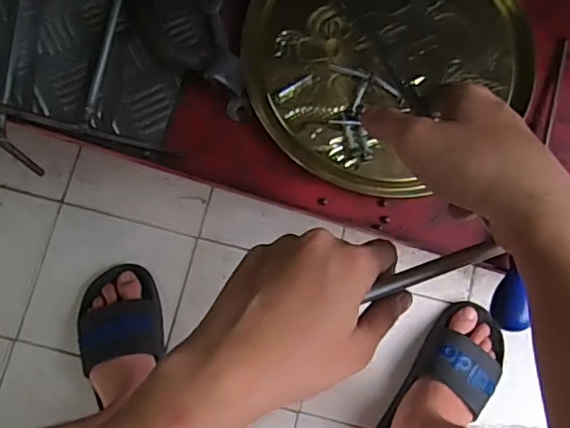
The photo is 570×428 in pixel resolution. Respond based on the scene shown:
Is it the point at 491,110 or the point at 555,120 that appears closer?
the point at 491,110

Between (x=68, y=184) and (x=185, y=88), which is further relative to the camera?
(x=68, y=184)

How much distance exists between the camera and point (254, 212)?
83.1cm

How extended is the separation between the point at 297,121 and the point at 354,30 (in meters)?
0.105

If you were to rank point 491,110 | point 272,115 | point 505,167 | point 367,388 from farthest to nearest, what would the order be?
point 367,388 → point 272,115 → point 491,110 → point 505,167

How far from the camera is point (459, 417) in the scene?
2.251 feet

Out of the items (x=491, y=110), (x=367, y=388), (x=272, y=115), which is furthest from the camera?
(x=367, y=388)

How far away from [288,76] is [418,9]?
0.142 meters

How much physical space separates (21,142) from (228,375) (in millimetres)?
687

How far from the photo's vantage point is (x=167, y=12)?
1.764ft

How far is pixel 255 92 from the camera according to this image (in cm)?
51.7

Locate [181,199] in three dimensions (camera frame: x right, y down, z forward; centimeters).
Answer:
(-14.9, -2.0, 83.9)

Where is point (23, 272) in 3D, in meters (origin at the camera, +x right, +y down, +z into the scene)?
(-0.363, 0.083, 0.807)

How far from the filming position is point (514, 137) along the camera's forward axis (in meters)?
0.272

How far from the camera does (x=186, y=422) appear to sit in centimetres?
24.7

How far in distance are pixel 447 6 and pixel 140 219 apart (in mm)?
509

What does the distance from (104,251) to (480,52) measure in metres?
0.564

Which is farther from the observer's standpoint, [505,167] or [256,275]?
[256,275]

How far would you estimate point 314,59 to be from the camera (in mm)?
530

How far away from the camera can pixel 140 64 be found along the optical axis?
0.527m

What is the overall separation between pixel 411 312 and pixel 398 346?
0.171 ft

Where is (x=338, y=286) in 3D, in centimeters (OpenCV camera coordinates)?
(2.7, 3.7, 28.8)

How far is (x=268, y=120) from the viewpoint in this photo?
51.3 centimetres
